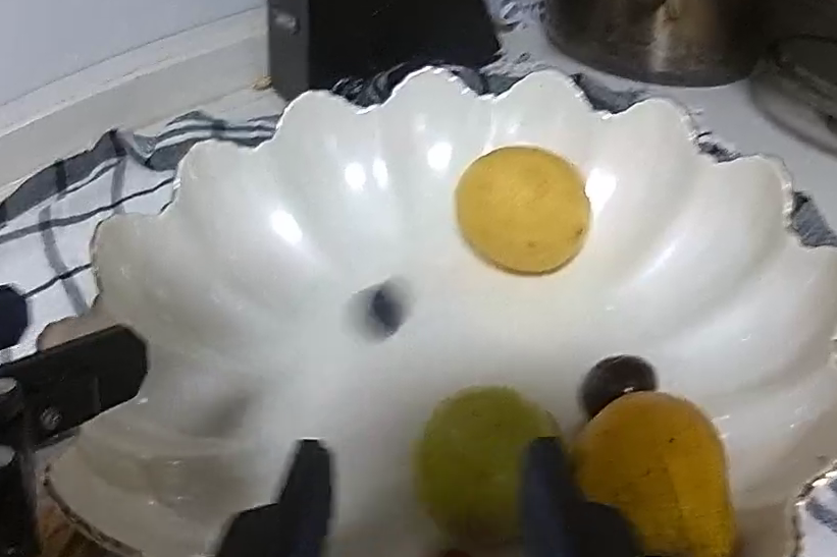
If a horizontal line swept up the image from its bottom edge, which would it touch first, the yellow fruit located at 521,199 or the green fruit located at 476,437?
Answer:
The green fruit
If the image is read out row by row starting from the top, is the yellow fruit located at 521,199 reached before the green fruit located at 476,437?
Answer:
Yes
